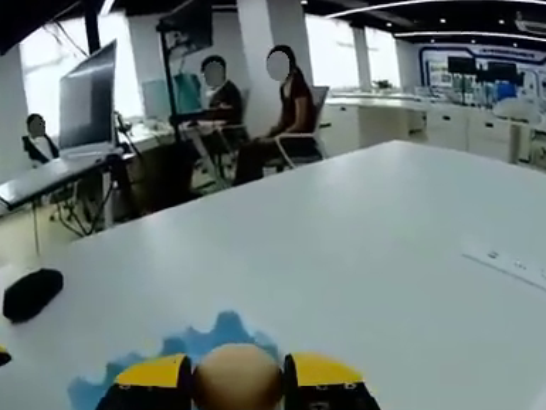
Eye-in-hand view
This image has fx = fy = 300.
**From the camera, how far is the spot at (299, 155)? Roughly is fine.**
218 cm.

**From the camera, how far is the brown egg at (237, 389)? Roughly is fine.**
9 cm.

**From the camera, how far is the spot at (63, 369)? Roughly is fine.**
19 cm.

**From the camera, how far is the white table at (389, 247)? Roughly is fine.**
36 cm.

